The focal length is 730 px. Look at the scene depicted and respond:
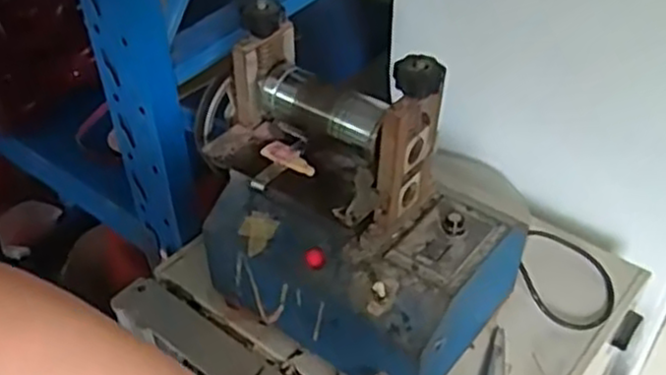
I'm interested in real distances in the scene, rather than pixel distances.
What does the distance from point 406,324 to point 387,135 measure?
153mm

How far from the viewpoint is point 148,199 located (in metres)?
0.80

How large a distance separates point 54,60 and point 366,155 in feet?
1.88

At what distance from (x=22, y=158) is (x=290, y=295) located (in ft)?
1.65

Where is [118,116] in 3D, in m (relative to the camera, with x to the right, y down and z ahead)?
(-0.217, -0.072, 0.740)

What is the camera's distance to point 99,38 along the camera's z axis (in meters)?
0.68

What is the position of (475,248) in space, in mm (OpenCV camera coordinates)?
(120, 52, 619)

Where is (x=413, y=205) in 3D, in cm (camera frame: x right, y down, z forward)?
(7.1, 1.6, 64.8)

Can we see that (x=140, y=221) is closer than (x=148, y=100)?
No

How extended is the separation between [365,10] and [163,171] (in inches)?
28.23

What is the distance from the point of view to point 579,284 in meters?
0.76

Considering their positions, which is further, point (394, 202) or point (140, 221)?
point (140, 221)

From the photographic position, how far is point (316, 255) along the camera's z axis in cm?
63.1

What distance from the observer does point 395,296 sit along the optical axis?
59.7cm

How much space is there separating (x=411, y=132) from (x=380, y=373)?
0.21 metres

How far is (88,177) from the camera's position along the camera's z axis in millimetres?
919

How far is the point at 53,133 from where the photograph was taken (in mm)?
958

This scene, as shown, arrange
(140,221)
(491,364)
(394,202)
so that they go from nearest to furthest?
(394,202) < (491,364) < (140,221)

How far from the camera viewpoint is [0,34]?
98.3cm

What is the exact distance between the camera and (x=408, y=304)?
1.940 ft

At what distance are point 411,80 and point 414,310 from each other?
0.601 ft

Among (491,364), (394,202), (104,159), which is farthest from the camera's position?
(104,159)

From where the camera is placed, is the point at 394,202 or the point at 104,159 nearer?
the point at 394,202
